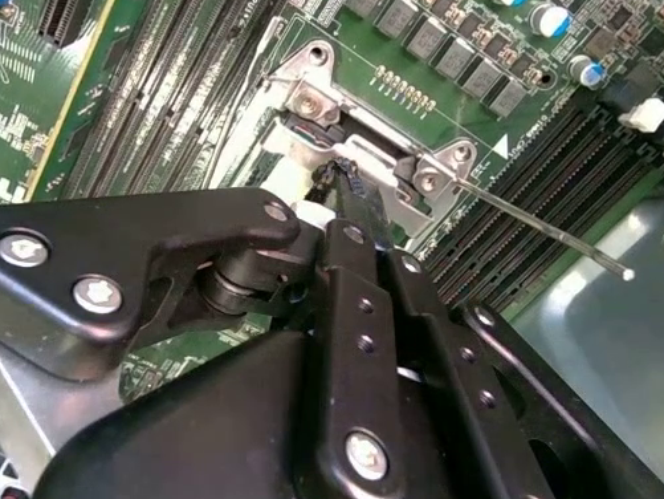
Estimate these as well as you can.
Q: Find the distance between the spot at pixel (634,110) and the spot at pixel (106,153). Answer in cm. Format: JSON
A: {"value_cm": 16.1}
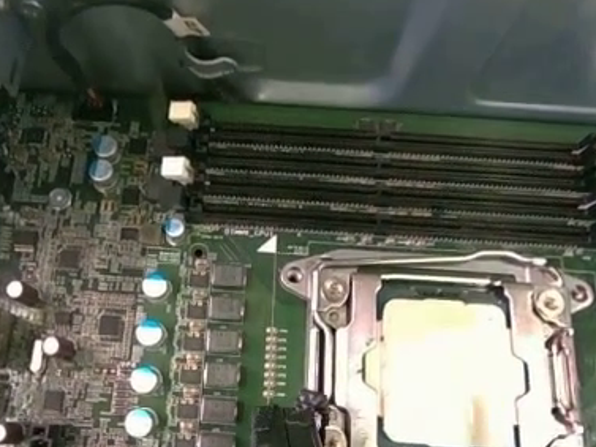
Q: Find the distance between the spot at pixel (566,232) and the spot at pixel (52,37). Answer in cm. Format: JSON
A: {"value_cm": 17.9}
